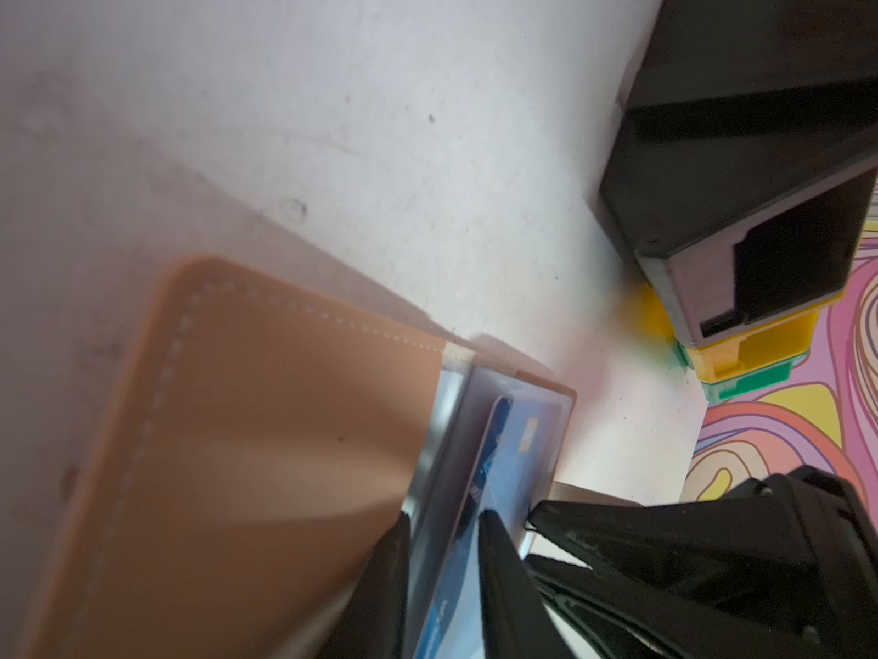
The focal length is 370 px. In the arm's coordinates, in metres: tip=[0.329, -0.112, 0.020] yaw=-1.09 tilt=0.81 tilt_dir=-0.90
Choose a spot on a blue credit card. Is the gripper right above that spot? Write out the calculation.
Blue credit card: at (522, 440)
Going straight down, the gripper lands at: (440, 537)
Error right in the picture ≈ 0.033 m
Error up in the picture ≈ 0.012 m
Picture right, in the arm's axes = (cos(yaw), sin(yaw)) = (cos(-1.09), sin(-1.09)) = (0.462, -0.887)
Picture up, in the arm's axes = (-sin(yaw), cos(yaw)) = (0.887, 0.462)
Move = error right × picture right + error up × picture up = 0.033 × (0.462, -0.887) + 0.012 × (0.887, 0.462) = (0.026, -0.024) m
Goal = tip + move = (0.329, -0.112) + (0.026, -0.024) = (0.355, -0.136) m
Length of the move = √(0.026² + (-0.024)²) = 0.035 m
Lined up (within 0.02 m)? 0.035 ≥ 0.02, so no
